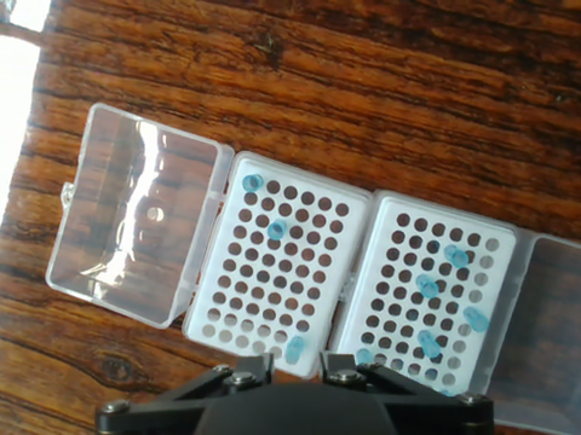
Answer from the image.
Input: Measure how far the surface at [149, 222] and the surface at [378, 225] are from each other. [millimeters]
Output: 160
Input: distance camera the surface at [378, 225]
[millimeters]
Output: 320
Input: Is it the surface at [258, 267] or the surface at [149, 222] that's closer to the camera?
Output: surface at [258, 267]
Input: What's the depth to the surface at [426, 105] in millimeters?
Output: 361
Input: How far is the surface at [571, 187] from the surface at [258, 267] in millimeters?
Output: 216
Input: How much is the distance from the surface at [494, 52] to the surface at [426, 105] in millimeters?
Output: 54
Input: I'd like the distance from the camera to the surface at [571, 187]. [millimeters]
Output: 361
